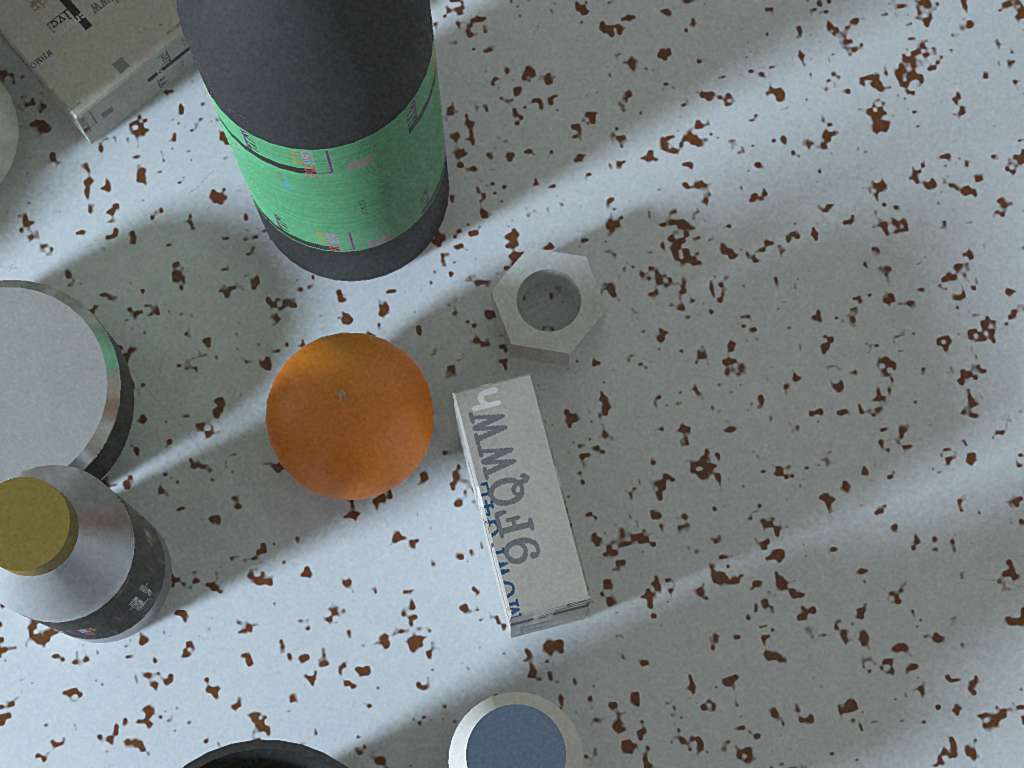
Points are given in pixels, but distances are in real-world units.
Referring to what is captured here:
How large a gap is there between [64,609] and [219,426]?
0.125 m

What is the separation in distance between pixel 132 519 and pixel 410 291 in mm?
152

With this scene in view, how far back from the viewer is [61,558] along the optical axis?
619 millimetres

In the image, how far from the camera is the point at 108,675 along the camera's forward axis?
28.54 inches

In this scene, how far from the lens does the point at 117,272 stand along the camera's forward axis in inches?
29.92

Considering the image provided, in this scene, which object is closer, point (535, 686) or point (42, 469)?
point (42, 469)

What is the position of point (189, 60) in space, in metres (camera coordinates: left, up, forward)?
(0.128, 0.129, 0.774)

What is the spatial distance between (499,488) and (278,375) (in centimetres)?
9.7

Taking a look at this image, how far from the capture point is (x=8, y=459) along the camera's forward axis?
27.86 inches

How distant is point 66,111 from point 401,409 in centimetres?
18.9

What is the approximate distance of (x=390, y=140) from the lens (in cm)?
62.8

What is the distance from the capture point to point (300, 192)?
2.153 ft

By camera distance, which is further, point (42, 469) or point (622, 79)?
point (622, 79)

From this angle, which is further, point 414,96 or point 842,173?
point 842,173

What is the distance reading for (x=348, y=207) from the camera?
670 millimetres

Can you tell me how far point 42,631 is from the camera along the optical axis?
2.390ft

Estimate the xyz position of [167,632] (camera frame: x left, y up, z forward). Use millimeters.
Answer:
(129, -93, 728)
